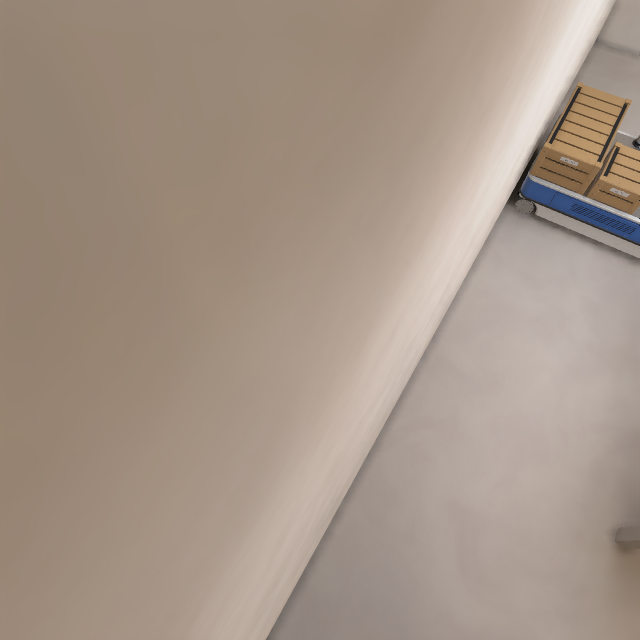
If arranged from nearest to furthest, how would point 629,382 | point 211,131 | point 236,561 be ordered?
1. point 211,131
2. point 236,561
3. point 629,382

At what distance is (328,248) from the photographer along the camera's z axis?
0.262m

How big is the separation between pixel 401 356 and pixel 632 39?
10.948 ft

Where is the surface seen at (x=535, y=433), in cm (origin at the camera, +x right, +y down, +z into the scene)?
(95.1, 50.1, 216.6)

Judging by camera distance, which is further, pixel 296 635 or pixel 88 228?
pixel 296 635

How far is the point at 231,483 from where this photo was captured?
1.031ft

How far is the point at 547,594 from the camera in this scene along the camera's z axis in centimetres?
189.5

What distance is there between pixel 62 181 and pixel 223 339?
0.108 meters

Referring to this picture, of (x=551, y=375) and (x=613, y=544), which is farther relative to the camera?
(x=551, y=375)

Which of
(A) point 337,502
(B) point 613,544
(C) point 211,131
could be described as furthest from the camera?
(B) point 613,544

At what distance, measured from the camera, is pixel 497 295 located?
8.109ft

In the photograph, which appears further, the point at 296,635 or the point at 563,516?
the point at 563,516

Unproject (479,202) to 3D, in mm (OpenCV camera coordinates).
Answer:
(335, -246, 1029)

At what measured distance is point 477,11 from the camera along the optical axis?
30.3cm

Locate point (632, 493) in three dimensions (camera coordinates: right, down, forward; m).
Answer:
(1.304, 0.724, 2.048)

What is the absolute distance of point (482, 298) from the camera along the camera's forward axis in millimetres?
2466

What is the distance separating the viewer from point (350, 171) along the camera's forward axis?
0.236 meters

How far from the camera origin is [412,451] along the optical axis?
2.144m

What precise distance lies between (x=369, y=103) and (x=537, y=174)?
2.545 meters

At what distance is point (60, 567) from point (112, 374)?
79 millimetres

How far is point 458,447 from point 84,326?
7.233ft

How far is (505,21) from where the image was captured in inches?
15.41

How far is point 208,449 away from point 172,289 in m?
0.122
